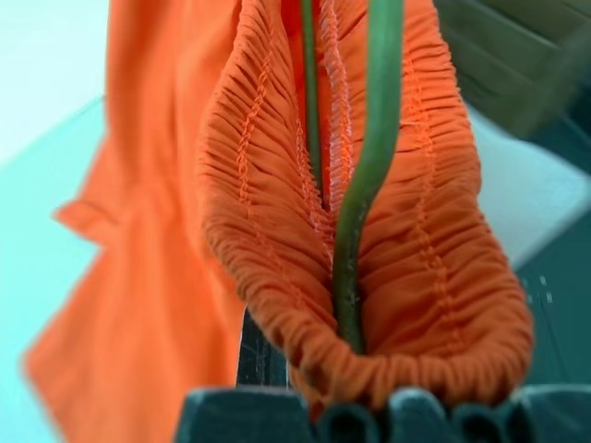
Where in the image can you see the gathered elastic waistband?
[369,276]

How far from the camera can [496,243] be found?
107mm

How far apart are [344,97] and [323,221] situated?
1.80 inches

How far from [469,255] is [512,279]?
0.044 feet

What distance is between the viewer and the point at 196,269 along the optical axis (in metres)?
0.276

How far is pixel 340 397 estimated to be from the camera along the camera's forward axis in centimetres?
8.0

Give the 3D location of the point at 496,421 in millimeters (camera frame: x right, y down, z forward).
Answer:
(33, 32, 58)

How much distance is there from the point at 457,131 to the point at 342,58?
0.154 feet

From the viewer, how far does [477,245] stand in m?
0.106

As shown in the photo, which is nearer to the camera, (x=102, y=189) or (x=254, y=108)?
(x=254, y=108)

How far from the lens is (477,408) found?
2.38 inches

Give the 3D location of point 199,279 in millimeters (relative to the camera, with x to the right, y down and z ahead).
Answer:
(-68, 44, 274)

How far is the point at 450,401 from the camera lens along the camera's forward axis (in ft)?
0.252

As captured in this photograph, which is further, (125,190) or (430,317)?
(125,190)

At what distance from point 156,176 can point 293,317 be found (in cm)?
23.2

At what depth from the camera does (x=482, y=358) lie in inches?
3.34

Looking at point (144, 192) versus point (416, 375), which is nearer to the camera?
point (416, 375)

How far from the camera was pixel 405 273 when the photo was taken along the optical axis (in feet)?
0.347
